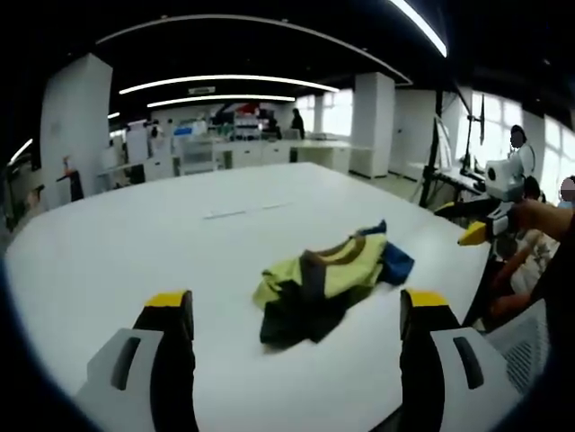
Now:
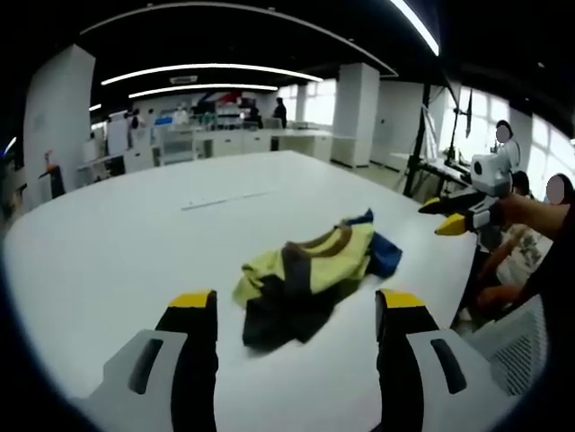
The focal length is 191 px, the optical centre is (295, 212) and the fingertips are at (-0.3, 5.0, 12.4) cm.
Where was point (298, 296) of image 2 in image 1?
[313, 300]
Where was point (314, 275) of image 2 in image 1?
[329, 281]
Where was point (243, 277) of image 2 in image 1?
[262, 282]
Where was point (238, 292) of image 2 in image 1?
[257, 295]
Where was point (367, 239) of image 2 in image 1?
[380, 249]
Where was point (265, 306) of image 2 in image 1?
[282, 308]
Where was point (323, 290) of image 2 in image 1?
[336, 295]
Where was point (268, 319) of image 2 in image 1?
[284, 321]
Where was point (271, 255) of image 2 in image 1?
[290, 262]
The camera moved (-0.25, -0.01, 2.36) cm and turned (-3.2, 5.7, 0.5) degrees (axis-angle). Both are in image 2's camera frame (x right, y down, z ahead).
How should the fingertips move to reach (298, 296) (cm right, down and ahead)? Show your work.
In image 1: (313, 300)
Lens distortion: too large to triangulate
Depth by eye ≈ 21.3 cm
Right of the camera ≈ 0.4 cm
Down from the camera ≈ 10.1 cm
Offset = (right, down, depth) − fingertips = (0.4, 10.1, 21.3) − (-0.3, 5.0, 12.4) = (0.7, 5.1, 8.9) cm
Between the fingers? no
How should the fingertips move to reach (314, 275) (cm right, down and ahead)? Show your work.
In image 1: (329, 281)
Lens distortion: small
Corrected for the turn = (329, 281) rotated by (3.2, -5.7, -0.5) degrees = (310, 268)
Shift in y = 268 − 275 = -7 px, too small to triangulate
Depth by eye ≈ 23.9 cm
Right of the camera ≈ 2.6 cm
Down from the camera ≈ 8.3 cm
Offset = (right, down, depth) − fingertips = (2.6, 8.3, 23.9) − (-0.3, 5.0, 12.4) = (2.9, 3.3, 11.5) cm
Between the fingers? no
